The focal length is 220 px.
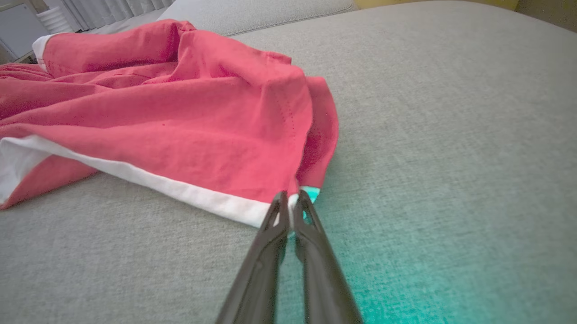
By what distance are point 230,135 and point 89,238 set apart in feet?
0.311

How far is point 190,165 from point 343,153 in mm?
85

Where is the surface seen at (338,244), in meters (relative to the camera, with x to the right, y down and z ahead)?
(0.022, 0.029, 0.100)

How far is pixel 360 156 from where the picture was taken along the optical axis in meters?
0.125

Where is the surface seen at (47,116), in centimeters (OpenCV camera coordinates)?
(-16.0, -4.2, 14.0)

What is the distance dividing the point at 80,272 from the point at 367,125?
6.95 inches

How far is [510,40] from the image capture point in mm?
194

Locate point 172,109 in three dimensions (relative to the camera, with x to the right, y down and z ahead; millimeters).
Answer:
(-74, -45, 140)

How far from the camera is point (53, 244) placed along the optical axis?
0.389 feet

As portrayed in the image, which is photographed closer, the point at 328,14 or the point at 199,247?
the point at 199,247

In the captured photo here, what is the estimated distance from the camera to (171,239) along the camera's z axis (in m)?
0.111

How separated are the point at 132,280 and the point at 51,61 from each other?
0.268m

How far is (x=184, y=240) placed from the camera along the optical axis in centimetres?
11.0

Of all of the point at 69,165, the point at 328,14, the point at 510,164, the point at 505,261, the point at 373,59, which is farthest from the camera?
the point at 328,14

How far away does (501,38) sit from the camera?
0.198 meters

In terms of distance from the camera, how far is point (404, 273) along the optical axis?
0.298ft

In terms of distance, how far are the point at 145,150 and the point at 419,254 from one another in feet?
0.479

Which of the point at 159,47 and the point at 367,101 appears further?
the point at 159,47

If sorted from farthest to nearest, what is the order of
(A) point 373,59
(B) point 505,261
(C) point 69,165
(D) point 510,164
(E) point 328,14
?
(E) point 328,14
(A) point 373,59
(C) point 69,165
(D) point 510,164
(B) point 505,261

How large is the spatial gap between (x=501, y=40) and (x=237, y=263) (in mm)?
293

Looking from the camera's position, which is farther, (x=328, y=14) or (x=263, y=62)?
(x=328, y=14)

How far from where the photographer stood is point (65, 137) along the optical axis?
0.123 metres

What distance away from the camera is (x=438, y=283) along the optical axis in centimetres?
8.7
